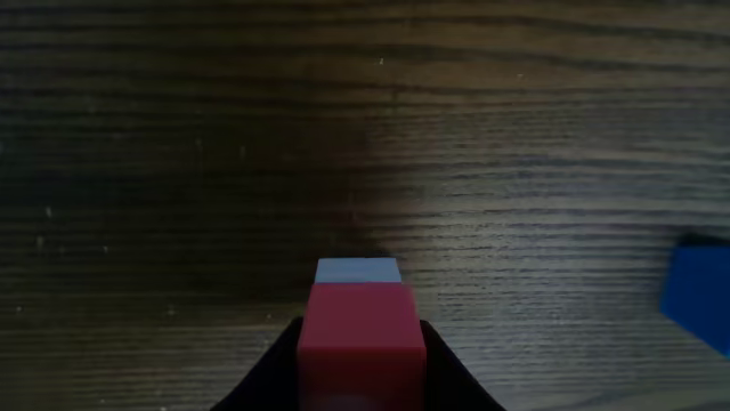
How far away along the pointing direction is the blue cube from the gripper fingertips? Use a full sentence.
The blue cube lies ahead of the gripper tips, along the gripper axis, by 1.1 inches.
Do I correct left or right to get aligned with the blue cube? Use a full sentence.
Measured against the claw, the blue cube lies right.
